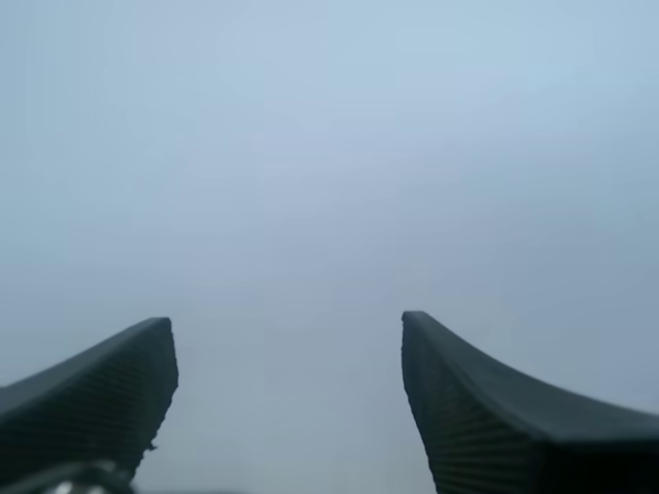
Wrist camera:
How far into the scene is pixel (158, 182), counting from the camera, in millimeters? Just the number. 302
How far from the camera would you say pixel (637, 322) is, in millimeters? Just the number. 350
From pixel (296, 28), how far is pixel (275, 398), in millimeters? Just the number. 285
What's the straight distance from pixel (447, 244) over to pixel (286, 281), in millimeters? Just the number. 128
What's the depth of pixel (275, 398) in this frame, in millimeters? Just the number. 315
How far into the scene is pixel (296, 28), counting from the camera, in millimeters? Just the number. 298
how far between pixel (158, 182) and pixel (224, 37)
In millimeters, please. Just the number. 130
